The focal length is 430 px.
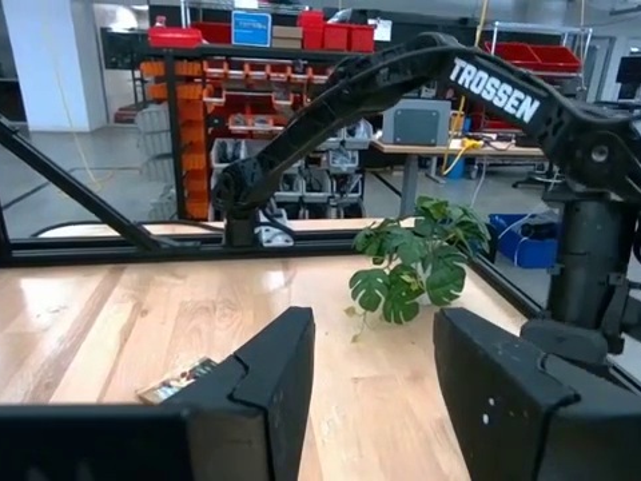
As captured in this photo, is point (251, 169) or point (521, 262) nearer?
point (251, 169)

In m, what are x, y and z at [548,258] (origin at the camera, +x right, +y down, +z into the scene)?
(1.413, 0.112, 2.625)

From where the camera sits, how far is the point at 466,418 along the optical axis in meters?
0.085

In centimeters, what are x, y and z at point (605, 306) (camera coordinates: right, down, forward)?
(23.6, 5.5, 34.8)

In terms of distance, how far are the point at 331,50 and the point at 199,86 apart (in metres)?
0.867

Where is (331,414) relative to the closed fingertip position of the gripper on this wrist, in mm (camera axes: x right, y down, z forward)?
(-3, 138, 279)

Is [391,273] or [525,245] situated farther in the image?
[525,245]

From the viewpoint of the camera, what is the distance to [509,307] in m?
0.571

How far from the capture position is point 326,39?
2.120 metres

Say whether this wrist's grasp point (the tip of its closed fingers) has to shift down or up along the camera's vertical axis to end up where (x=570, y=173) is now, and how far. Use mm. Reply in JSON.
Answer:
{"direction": "up", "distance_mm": 75}

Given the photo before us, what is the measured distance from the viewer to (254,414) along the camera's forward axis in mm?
56

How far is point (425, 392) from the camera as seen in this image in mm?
416

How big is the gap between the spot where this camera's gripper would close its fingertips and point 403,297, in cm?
41.3

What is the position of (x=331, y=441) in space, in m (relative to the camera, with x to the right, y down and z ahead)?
(0.010, 0.168, 0.358)

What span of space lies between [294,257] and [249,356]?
2.097ft

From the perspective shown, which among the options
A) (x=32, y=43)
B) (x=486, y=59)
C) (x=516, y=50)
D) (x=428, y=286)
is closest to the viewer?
(x=486, y=59)

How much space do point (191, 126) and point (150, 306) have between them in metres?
2.277

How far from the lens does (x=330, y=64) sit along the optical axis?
212.6 centimetres

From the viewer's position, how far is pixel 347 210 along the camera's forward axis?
2.428 m

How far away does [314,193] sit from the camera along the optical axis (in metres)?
2.345

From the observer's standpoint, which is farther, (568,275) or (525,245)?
(525,245)

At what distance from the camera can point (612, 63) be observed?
4455 millimetres

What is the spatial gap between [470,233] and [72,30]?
497.6cm

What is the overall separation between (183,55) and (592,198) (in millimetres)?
2574

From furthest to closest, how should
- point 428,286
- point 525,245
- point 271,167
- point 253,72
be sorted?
point 525,245 > point 253,72 > point 271,167 > point 428,286

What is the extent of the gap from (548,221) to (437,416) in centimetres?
284.7

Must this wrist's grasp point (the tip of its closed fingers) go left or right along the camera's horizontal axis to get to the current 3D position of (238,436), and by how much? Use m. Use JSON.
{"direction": "left", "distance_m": 0.023}
